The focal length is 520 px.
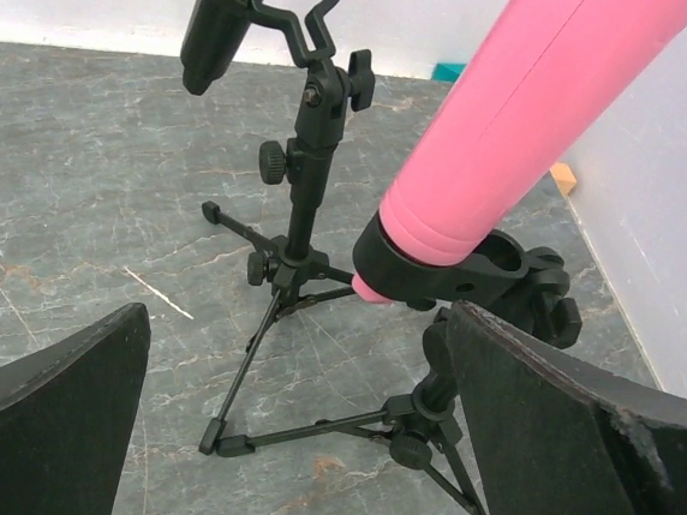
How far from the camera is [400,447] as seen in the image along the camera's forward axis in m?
0.268

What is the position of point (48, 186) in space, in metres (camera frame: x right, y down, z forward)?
(-0.243, -0.058, 0.409)

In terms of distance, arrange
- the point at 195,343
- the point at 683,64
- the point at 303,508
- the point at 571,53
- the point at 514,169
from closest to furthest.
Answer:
the point at 571,53, the point at 514,169, the point at 303,508, the point at 195,343, the point at 683,64

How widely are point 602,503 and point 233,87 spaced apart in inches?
20.89

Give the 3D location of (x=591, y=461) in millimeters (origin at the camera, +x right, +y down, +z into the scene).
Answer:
(36, 30, 79)

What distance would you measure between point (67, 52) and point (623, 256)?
589mm

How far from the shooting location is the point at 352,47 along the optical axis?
0.607 m

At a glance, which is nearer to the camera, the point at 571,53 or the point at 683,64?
the point at 571,53

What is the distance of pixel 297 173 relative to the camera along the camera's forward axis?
0.263 metres

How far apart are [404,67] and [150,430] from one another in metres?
0.504

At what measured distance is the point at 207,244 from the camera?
40.4 cm

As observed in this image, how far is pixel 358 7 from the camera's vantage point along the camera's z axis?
22.39 inches

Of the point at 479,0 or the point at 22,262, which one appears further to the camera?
the point at 479,0

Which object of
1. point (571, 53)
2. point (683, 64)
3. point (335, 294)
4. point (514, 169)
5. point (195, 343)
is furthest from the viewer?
point (683, 64)

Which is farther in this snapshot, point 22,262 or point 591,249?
point 591,249

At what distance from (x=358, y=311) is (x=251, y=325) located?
0.081 meters

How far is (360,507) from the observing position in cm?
30.7

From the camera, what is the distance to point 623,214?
1.639ft

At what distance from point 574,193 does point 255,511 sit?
452 mm

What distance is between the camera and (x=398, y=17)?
22.94 inches

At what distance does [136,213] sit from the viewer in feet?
1.345

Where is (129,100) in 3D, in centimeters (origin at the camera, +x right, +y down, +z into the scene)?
(-21.1, -15.5, 49.3)

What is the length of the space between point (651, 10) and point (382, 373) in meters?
0.294
